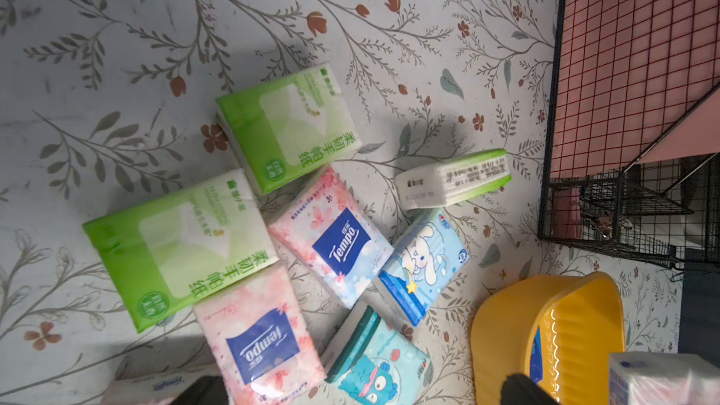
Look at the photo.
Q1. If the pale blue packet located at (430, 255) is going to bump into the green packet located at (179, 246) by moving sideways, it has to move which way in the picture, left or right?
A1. Left.

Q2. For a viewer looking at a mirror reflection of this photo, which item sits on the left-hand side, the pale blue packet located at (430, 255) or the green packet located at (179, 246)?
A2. The pale blue packet.

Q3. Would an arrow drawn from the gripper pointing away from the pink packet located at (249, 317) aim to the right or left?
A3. Right.

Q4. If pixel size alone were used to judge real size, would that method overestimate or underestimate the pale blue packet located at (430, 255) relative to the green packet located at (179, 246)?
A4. Underestimate.

